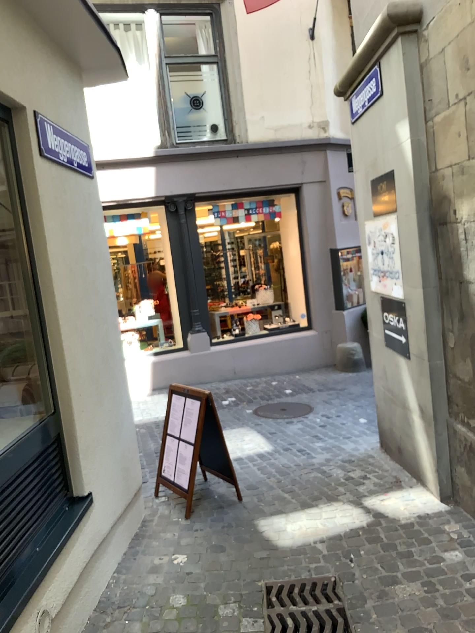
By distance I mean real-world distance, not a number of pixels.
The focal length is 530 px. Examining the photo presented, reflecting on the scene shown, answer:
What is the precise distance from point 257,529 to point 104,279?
184cm

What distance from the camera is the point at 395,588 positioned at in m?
2.51

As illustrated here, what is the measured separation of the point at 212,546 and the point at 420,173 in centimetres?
251

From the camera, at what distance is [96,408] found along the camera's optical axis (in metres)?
2.96

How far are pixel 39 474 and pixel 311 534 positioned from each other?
1676 millimetres

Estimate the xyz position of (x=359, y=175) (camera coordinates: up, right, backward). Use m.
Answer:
(1.13, 0.97, -4.30)

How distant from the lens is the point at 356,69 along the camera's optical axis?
3721mm

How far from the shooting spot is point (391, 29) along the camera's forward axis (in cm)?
323

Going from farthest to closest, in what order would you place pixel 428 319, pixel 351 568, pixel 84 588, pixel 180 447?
1. pixel 180 447
2. pixel 428 319
3. pixel 351 568
4. pixel 84 588

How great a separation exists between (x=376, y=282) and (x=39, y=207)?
2517 mm

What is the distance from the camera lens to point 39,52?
2.69 metres

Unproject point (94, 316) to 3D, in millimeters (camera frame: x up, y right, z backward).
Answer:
(-11, -855, -3143)

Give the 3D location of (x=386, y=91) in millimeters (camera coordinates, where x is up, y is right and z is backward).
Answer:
(1448, 957, -3445)

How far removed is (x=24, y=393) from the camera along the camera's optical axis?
2.66m

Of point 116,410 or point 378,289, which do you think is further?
point 378,289

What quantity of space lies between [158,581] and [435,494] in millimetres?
1851

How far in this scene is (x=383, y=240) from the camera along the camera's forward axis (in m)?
3.83

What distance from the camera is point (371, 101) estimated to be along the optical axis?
3793 millimetres

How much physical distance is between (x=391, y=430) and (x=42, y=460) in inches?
112

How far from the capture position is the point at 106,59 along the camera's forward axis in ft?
10.6

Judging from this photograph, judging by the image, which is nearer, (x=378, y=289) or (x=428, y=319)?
(x=428, y=319)

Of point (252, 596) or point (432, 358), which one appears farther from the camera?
point (432, 358)

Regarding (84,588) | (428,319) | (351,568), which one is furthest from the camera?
(428,319)
